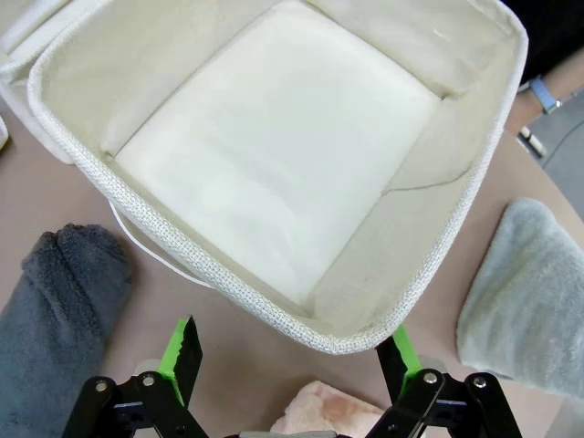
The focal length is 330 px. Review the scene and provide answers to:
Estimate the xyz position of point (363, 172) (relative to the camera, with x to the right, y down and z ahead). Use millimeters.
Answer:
(60, -46, 273)

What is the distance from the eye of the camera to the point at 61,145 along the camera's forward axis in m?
0.118

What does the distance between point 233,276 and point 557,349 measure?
20.0 cm

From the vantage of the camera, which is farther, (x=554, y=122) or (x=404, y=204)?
(x=554, y=122)

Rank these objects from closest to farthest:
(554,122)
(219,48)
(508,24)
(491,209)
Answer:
1. (508,24)
2. (219,48)
3. (491,209)
4. (554,122)

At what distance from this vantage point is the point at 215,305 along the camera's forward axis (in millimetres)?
242

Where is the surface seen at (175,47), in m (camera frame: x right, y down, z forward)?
(-0.091, -0.139, 0.220)

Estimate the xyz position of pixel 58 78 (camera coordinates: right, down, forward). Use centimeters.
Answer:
(-13.1, -8.3, 13.9)

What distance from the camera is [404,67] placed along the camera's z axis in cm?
29.6

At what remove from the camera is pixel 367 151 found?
0.911ft

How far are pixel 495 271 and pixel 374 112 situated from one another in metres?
0.183

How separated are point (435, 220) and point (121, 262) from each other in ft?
0.617

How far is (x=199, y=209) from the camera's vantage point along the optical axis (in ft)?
0.816

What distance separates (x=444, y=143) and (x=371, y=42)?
14.8 cm

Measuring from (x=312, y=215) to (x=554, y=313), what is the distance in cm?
19.5

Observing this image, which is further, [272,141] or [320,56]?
[320,56]

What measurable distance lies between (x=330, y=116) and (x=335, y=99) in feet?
0.064

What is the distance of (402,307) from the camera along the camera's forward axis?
0.393 ft

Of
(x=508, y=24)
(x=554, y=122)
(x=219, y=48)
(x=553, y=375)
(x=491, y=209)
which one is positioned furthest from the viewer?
(x=554, y=122)

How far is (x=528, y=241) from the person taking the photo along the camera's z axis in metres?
0.244

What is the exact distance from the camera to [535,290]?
0.194m

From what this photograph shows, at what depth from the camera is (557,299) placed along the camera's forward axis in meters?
0.168
